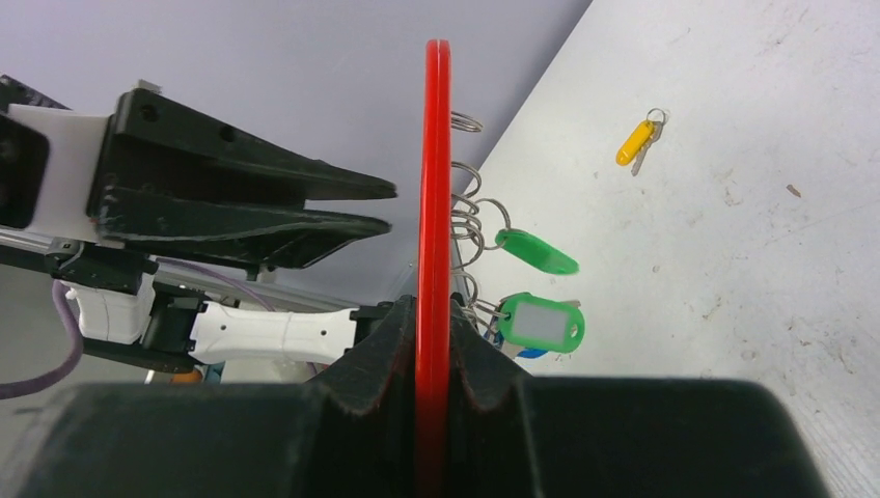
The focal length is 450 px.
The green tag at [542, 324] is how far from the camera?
18.2 cm
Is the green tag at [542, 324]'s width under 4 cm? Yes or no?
yes
